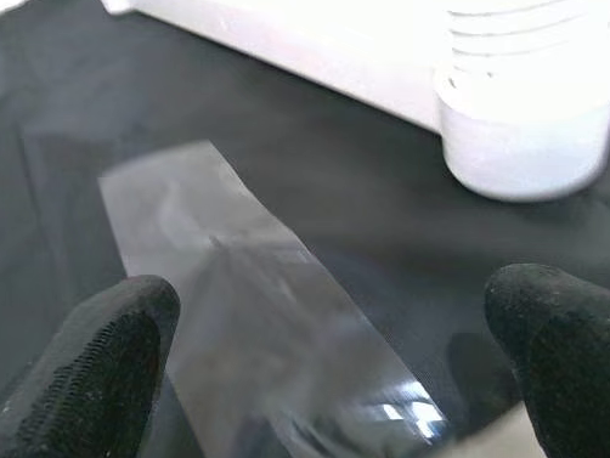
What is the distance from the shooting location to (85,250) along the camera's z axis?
0.206 meters

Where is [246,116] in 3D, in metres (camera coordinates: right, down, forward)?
(-0.031, -0.059, 0.258)

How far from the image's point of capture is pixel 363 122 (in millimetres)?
224

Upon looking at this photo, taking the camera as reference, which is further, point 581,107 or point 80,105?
point 80,105

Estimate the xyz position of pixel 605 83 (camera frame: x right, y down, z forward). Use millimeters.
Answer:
(82, -40, 135)

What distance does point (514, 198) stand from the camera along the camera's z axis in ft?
0.532

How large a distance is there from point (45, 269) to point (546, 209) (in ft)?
0.636

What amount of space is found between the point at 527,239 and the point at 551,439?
81 millimetres

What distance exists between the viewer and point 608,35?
5.14 inches

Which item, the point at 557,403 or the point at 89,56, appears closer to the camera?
the point at 557,403

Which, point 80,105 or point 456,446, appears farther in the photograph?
point 80,105

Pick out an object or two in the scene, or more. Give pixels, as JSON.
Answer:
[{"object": "clear tape strip", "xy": [235, 297]}]

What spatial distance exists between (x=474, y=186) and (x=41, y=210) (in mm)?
202

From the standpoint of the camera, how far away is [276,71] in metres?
0.293

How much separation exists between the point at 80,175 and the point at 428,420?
0.218m

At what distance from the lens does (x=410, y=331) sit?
5.30 inches

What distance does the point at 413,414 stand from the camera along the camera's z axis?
4.62 inches

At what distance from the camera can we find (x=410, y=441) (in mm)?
113
